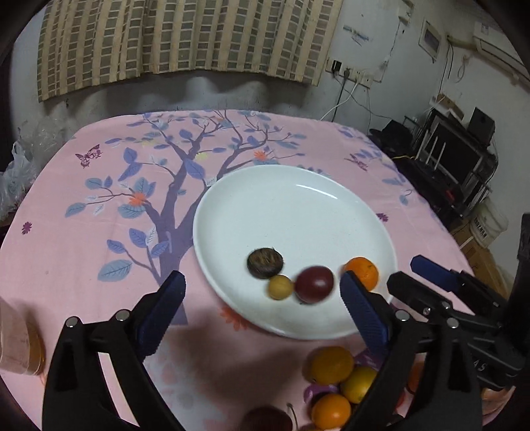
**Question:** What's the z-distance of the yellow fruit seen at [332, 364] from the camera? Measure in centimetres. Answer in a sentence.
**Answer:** The yellow fruit seen at [332, 364] has a depth from the camera of 13.1cm.

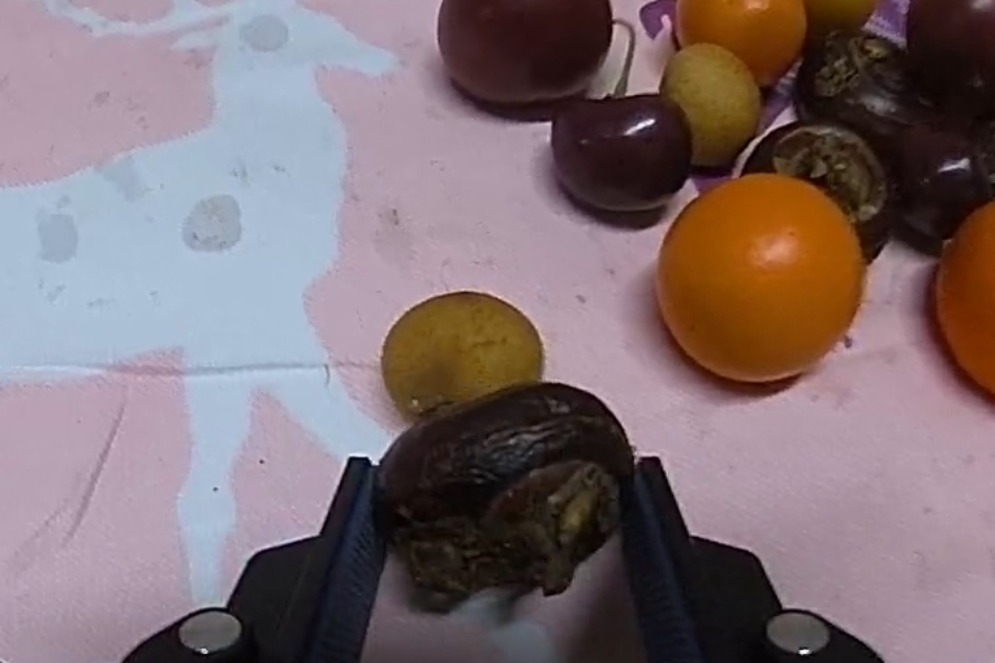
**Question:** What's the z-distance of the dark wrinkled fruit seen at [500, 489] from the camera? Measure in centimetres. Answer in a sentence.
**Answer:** The dark wrinkled fruit seen at [500, 489] has a depth from the camera of 10.1cm.

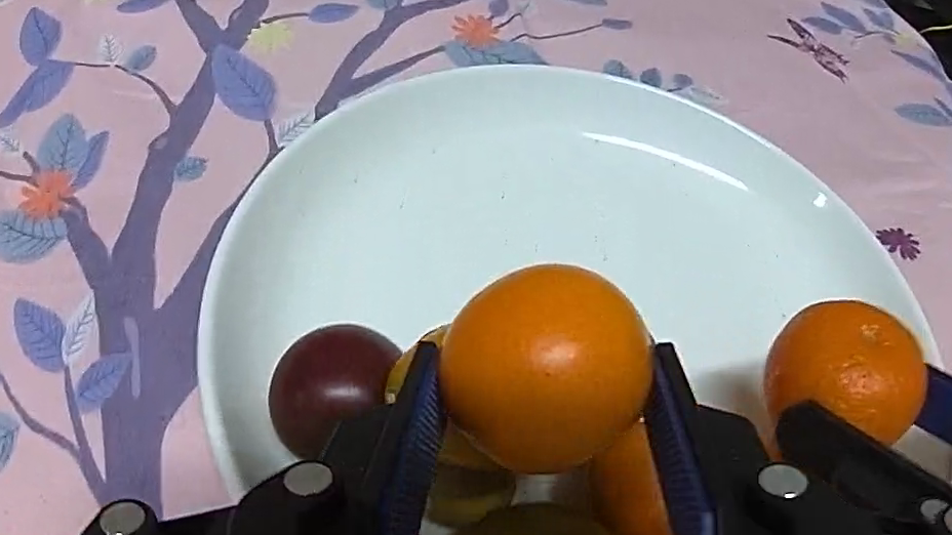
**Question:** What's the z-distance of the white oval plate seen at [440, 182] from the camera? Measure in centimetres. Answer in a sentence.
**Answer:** The white oval plate seen at [440, 182] has a depth from the camera of 24.2cm.

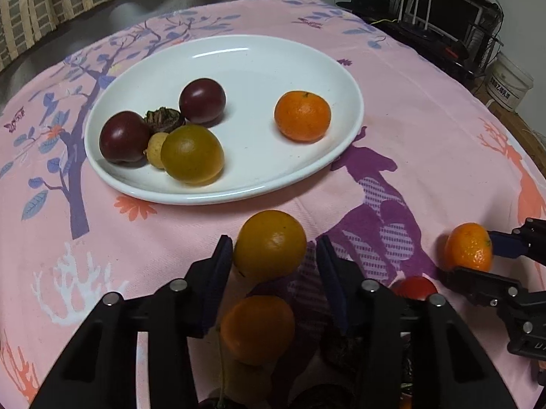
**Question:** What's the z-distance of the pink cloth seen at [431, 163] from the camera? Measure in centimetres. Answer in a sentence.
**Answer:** The pink cloth seen at [431, 163] has a depth from the camera of 18.6cm.

